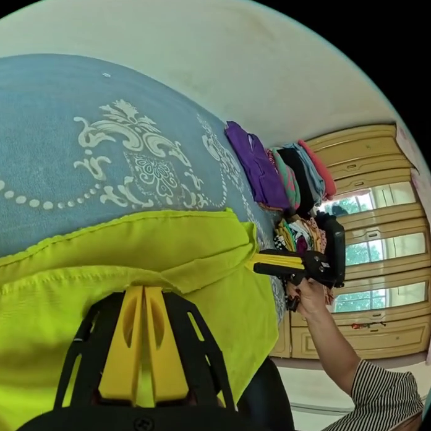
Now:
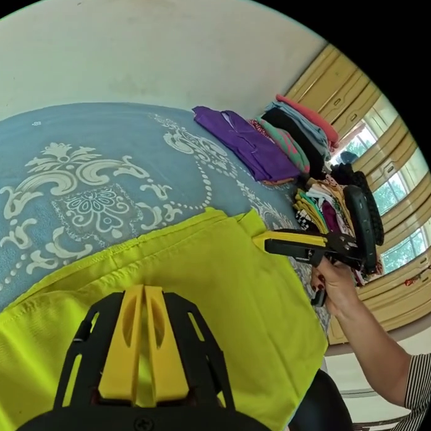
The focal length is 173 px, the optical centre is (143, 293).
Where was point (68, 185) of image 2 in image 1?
[136, 145]
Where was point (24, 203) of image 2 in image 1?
[99, 140]
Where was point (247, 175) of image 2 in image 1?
[249, 194]
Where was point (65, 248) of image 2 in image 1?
[134, 195]
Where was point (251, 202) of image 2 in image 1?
[248, 216]
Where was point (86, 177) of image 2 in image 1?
[150, 145]
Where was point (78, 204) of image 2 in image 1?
[144, 165]
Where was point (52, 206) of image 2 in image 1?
[124, 155]
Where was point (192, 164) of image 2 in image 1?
[217, 169]
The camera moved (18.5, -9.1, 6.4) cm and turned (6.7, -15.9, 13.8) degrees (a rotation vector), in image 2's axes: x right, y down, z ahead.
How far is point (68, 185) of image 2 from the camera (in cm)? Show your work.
In image 1: (136, 145)
Lens distortion: too large to triangulate
Estimated depth ≈ 35.5 cm
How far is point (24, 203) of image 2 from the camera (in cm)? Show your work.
In image 1: (99, 140)
Lens distortion: too large to triangulate
Estimated depth ≈ 31.2 cm
